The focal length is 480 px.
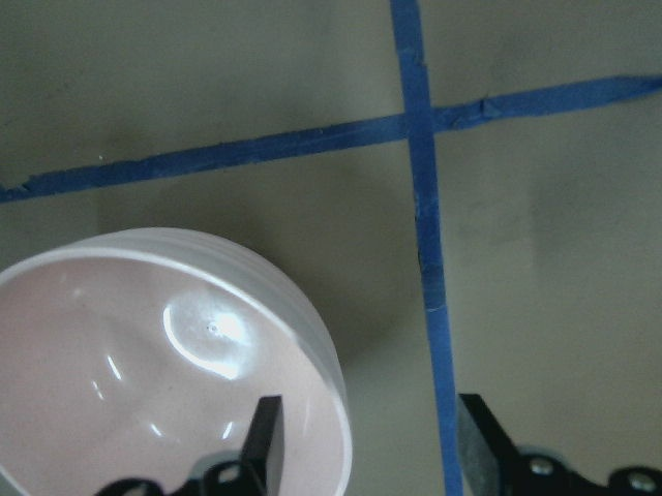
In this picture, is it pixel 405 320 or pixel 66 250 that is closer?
pixel 66 250

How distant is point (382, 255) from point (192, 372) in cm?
11.2

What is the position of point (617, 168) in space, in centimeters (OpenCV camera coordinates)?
(10.7, -2.9, 18.2)

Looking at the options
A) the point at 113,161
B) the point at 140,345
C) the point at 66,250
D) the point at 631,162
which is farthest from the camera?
the point at 140,345

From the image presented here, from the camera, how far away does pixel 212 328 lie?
22.6 cm

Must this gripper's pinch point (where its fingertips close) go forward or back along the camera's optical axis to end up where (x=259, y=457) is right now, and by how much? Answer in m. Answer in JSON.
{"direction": "back", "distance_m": 0.042}

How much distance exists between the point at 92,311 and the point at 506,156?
0.189 metres

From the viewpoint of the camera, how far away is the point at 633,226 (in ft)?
0.623

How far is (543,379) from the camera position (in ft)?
0.733

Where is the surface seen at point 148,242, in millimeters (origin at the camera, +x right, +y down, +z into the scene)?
(-63, -1, 159)

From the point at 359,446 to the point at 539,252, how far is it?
0.456 ft

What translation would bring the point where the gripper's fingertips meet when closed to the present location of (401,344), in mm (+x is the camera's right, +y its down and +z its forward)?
(20, -13, 65)

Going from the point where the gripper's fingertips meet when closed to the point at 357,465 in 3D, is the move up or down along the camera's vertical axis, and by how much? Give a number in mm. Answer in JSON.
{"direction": "down", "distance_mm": 60}

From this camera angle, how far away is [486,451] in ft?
0.407

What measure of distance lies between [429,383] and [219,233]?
123 mm

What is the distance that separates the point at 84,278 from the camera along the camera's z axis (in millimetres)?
204

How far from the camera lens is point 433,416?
240 mm

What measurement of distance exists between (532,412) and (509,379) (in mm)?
24

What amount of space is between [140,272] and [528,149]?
6.75 inches

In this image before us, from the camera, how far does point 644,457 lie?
23.6cm

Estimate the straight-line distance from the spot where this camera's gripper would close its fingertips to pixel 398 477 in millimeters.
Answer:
124

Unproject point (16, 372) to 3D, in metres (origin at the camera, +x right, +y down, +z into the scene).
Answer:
(-0.131, 0.052, 0.194)

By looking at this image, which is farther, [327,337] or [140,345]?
[140,345]

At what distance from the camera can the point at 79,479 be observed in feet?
0.676

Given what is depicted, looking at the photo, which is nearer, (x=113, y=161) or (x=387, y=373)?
(x=113, y=161)

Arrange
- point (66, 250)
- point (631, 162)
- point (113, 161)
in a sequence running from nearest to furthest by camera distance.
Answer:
point (66, 250) → point (631, 162) → point (113, 161)

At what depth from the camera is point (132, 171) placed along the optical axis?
8.02 inches
